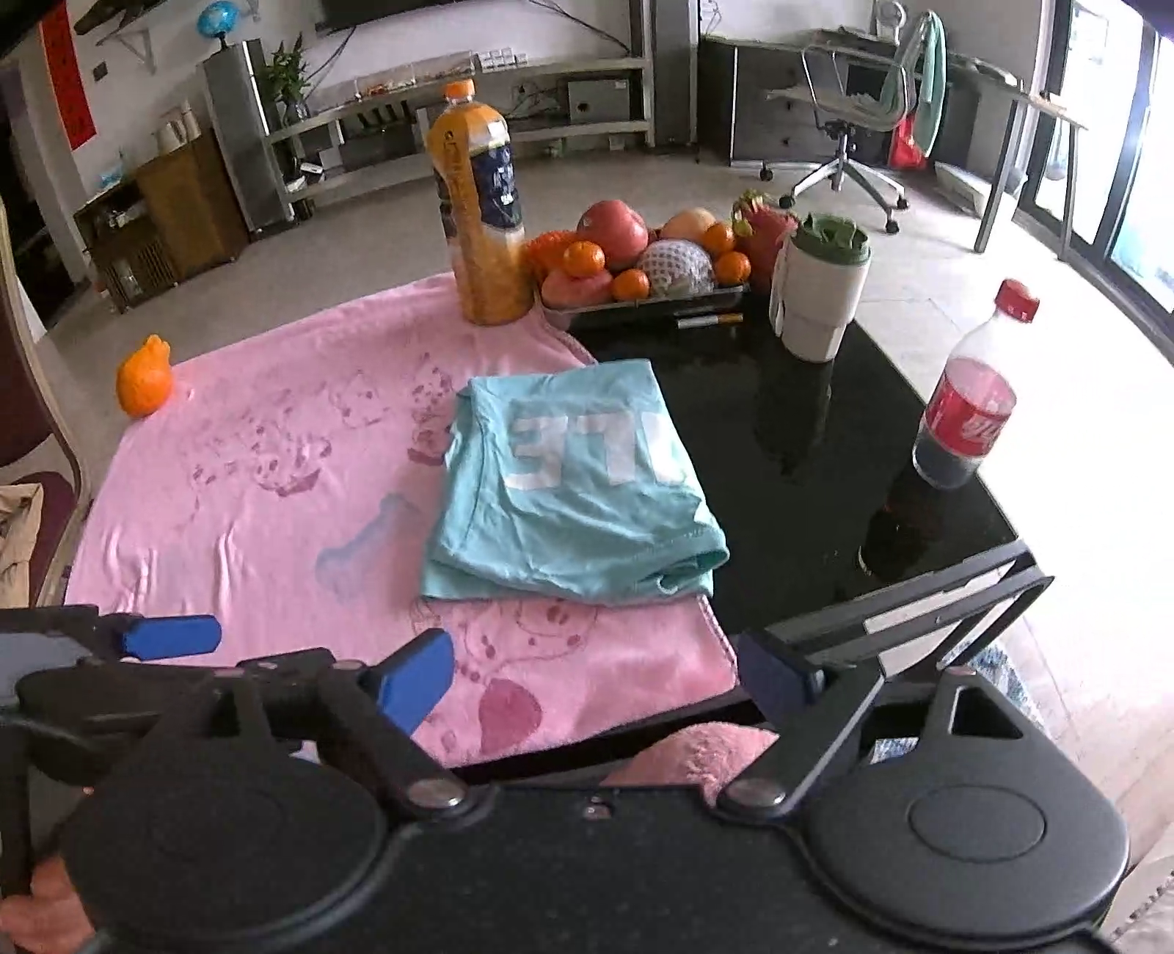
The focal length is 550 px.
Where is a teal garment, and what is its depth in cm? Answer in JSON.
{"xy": [572, 492], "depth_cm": 43.9}
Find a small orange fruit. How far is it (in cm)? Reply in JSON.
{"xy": [585, 260], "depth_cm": 54.3}
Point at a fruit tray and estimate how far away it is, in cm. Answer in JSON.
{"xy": [723, 299], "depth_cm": 59.4}
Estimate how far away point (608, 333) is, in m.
0.597
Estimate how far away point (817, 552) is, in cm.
41.5
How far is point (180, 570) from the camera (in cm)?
42.8
